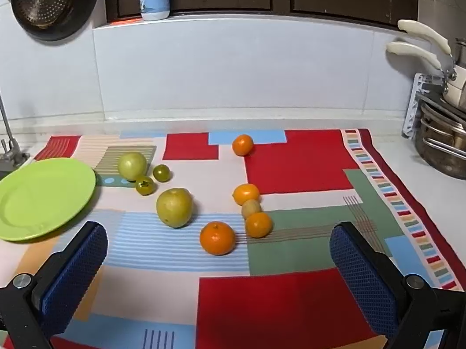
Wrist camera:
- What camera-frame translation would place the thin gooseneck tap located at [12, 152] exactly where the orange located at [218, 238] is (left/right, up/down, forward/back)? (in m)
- 0.472 meters right / 0.086 meters down / 0.196 meters back
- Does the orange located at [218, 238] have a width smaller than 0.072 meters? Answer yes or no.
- yes
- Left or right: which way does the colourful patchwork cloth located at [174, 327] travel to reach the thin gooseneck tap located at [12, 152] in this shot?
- left
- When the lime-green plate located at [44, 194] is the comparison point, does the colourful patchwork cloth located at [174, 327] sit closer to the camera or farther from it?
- closer
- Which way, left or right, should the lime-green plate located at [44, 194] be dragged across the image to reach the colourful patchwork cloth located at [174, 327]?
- right
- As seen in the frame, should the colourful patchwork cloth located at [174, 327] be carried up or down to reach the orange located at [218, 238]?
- up
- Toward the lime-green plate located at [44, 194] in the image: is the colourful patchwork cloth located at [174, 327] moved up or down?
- up
